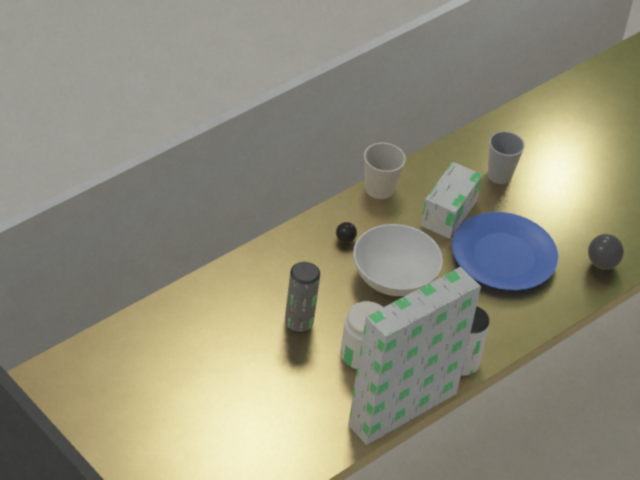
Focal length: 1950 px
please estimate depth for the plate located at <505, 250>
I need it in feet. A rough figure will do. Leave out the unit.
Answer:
12
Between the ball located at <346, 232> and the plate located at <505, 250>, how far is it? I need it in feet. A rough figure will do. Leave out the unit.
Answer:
1
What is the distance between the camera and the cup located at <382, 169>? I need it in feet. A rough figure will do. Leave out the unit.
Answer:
12
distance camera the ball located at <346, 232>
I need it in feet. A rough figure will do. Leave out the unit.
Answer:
12
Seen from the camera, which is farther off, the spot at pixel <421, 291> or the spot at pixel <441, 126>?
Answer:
spot at pixel <441, 126>
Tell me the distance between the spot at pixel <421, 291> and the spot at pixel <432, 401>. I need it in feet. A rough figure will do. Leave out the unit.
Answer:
1
